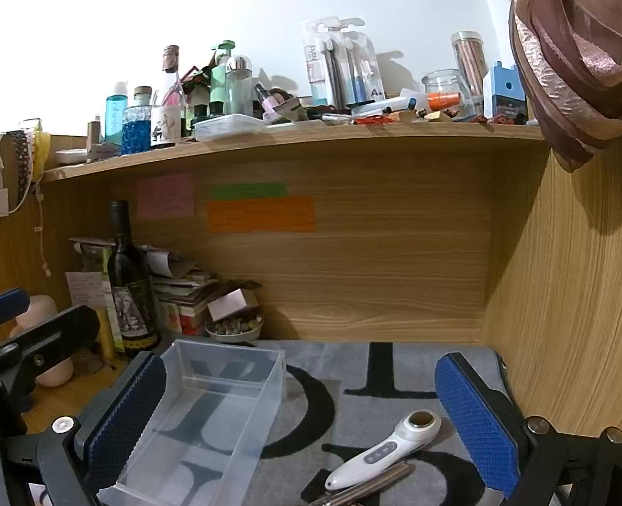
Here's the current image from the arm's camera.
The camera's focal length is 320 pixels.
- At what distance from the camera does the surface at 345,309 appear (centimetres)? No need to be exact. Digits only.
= 59
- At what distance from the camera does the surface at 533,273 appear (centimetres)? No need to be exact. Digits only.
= 35
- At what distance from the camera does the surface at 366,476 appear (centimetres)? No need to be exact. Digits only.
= 26
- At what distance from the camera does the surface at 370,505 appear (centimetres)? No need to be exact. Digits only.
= 24
